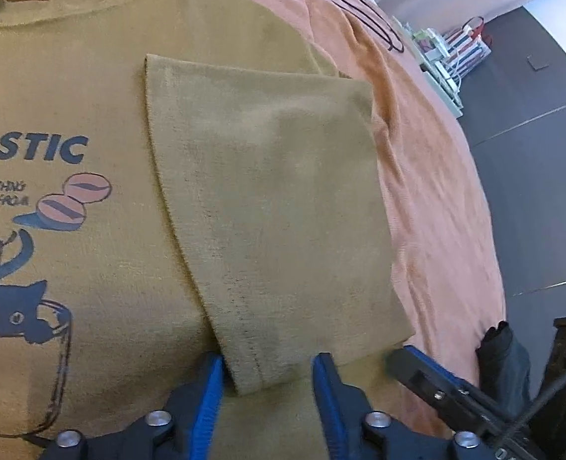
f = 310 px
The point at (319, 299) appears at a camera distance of 148 mm.
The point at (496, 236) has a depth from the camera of 1104 mm.
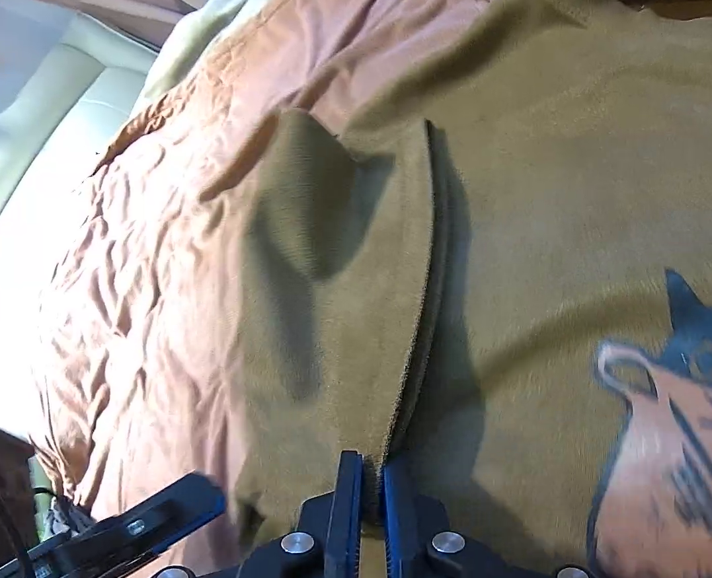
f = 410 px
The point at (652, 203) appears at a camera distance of 103 mm.
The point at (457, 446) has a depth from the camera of 116 mm.
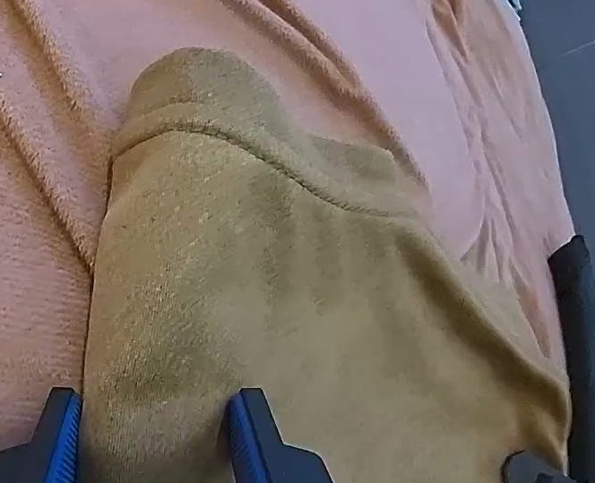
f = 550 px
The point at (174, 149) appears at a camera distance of 128 mm.
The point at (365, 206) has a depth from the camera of 179 mm.
